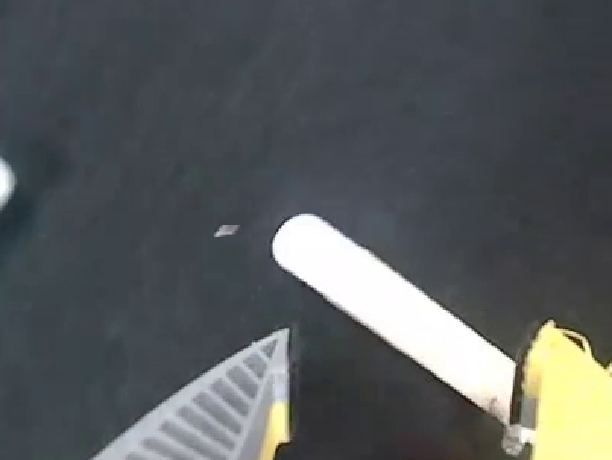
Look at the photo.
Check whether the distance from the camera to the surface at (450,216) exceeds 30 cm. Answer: Nope
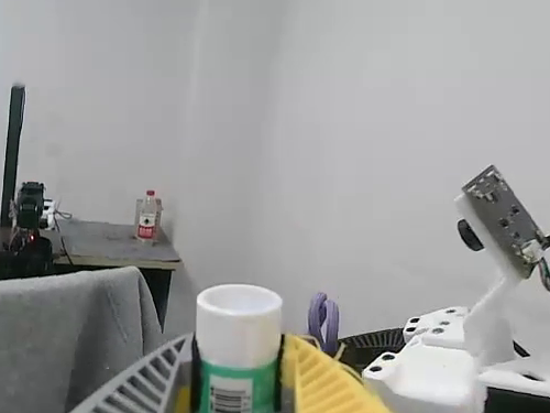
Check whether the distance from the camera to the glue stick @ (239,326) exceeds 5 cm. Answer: Yep
